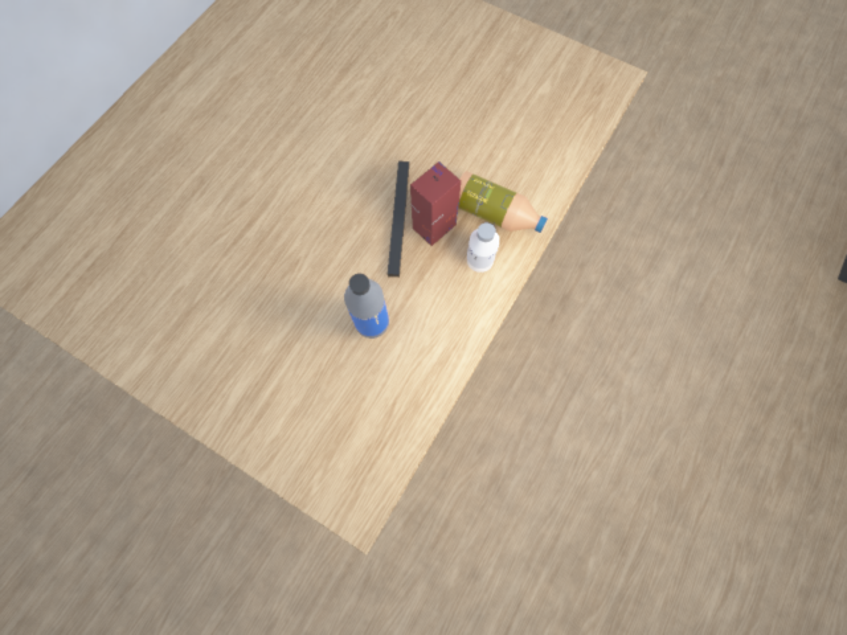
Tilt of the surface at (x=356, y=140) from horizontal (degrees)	0
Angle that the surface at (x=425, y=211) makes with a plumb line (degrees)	0
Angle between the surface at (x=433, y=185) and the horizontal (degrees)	0
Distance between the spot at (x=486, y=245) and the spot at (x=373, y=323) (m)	0.232
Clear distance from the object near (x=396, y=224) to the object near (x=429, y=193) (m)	0.016
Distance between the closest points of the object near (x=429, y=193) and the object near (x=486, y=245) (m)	0.057
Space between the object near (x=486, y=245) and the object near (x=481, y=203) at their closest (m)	0.040
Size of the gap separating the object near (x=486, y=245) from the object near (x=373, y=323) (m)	0.178
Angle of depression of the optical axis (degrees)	71
